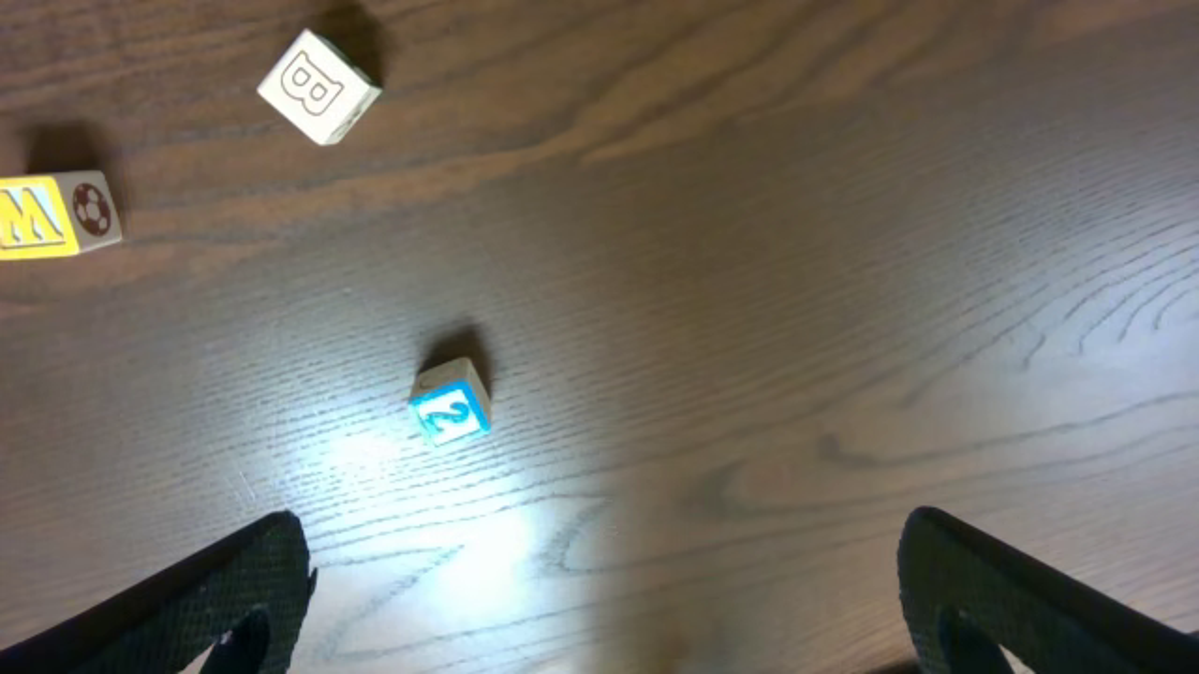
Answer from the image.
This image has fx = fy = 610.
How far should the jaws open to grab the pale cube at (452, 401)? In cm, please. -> Around 3.3 cm, I'd say.
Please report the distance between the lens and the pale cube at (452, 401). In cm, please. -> Somewhere near 27.5 cm.
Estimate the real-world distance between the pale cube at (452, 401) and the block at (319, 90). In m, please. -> About 0.137 m.
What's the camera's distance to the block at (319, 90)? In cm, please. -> I'd say 22.8 cm.
